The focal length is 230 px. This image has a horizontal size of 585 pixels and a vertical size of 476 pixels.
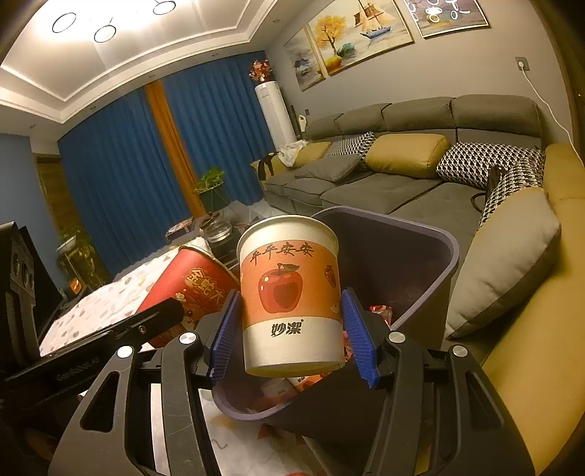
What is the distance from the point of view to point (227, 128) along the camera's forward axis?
296.1cm

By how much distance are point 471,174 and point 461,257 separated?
2.138 ft

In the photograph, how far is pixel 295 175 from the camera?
7.015 feet

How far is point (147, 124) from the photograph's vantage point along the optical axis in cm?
244.1

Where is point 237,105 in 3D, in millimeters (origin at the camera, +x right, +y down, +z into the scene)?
(-800, -2016, 2918)

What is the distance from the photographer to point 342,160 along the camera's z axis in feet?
5.597

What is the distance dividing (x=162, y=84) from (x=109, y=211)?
2016mm

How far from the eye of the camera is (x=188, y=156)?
2846 millimetres

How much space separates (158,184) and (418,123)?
316.0 centimetres

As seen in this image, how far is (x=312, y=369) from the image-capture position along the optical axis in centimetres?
9.6

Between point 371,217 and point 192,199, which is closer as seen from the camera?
point 371,217

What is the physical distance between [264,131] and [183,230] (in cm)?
225.7

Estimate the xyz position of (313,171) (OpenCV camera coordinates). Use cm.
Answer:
(19.1, -58.2, 185.8)

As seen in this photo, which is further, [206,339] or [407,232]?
[407,232]

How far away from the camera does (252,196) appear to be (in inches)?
133.94

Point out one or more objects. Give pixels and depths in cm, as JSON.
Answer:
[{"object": "red cup", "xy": [194, 282], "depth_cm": 15.2}, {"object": "orange-and-white apple-print paper cup", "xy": [291, 297], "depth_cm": 10.0}]

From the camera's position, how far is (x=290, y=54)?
233.9 centimetres

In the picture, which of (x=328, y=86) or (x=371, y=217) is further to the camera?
(x=328, y=86)
